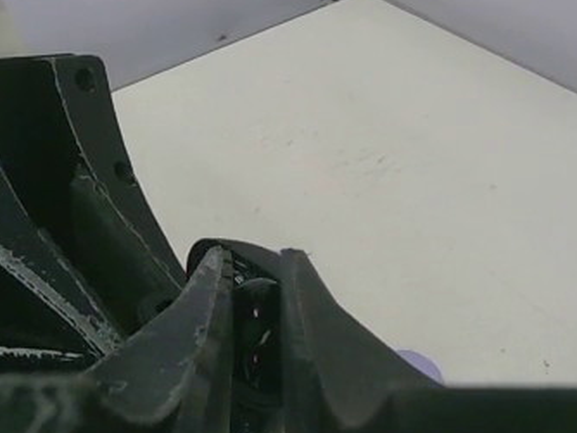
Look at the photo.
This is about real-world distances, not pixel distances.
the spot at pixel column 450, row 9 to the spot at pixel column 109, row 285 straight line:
68.5 cm
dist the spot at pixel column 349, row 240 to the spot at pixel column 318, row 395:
46.2 cm
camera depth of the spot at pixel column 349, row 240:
53.3 cm
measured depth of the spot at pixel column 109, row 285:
19.9 cm
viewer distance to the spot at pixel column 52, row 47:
71.3 cm
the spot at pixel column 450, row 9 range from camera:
78.3 cm
